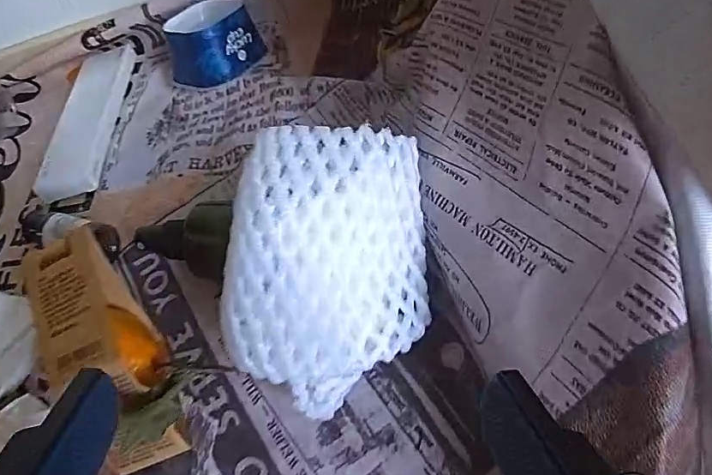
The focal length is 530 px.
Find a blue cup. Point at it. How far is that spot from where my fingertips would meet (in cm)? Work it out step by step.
Where the fingertips would meet: pixel (299, 385), depth ≈ 12.9 cm
Blue cup: pixel (212, 39), depth ≈ 33.4 cm
Ahead = object depth - fingertip depth = 33.4 - 12.9 = 20.5 cm
Right of the fingertips ≈ -5.6 cm
Down from the fingertips ≈ -17.1 cm
Total distance = √(ahead² + right² + down²) = √(20.5² + (-5.6)² + (-17.1)²) = 27.3 cm
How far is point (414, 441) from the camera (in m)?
0.204
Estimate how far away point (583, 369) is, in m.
0.149
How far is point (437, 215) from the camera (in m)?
0.210
